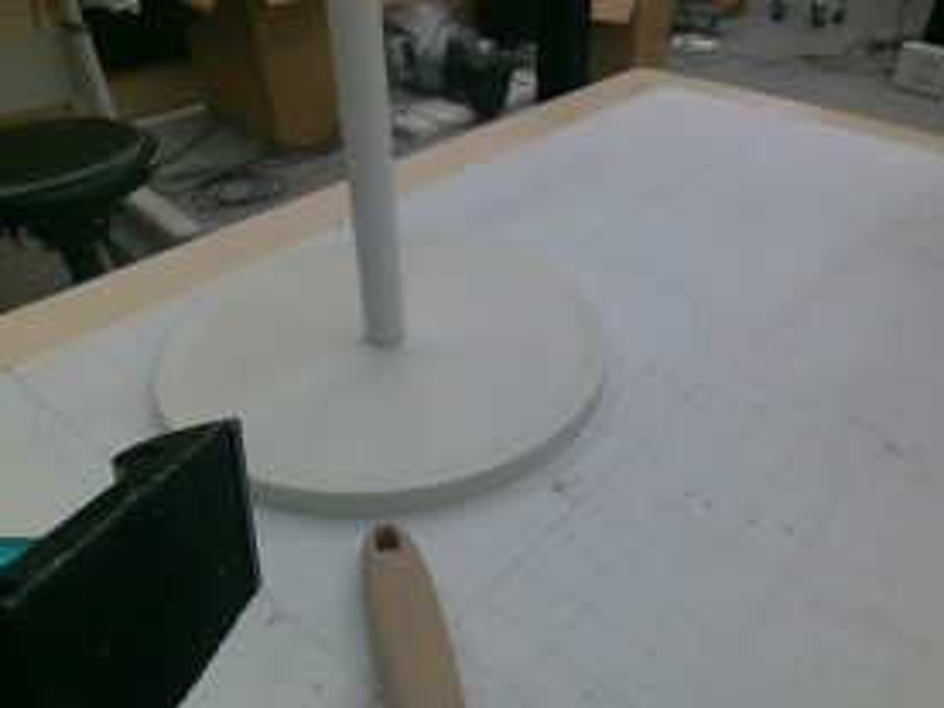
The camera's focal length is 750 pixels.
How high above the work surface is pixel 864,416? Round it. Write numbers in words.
zero centimetres

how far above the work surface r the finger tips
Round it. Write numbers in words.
fourteen centimetres

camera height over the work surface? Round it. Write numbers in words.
twenty-one centimetres

